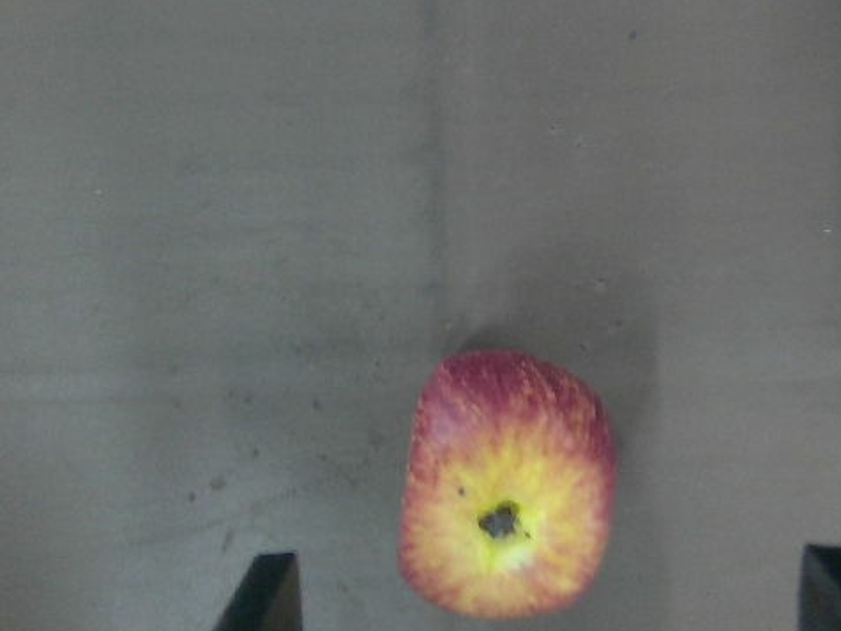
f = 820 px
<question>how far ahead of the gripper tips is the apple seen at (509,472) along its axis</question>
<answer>Something like 45 millimetres.</answer>
